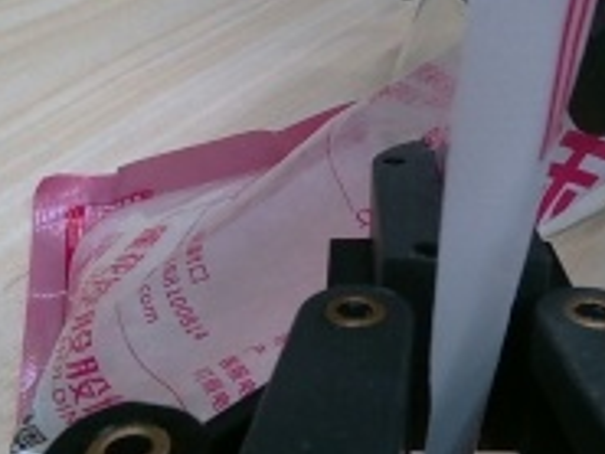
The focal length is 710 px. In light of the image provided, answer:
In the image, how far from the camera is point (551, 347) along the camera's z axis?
0.069m

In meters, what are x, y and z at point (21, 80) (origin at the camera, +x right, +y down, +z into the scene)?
(-0.085, -0.045, 0.227)

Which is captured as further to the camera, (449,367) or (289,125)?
(289,125)

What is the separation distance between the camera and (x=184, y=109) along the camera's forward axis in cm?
23.3

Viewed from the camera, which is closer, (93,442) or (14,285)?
(93,442)

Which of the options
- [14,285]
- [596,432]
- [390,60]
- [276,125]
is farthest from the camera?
[390,60]

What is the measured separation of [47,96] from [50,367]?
0.295 ft

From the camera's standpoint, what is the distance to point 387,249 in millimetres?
88

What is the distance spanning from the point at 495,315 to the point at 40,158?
17.2cm

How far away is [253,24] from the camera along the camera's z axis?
0.262 metres

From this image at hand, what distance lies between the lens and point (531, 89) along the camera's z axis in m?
0.062

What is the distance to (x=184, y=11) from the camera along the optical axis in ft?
0.847

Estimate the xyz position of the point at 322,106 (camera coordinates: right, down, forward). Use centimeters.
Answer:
(0.7, -4.2, 24.7)

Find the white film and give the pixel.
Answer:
[511, 60]

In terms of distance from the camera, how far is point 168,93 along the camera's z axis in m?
0.235

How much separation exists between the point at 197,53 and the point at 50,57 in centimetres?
4.6

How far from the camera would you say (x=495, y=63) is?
5.9 cm

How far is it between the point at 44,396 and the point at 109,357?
17 mm
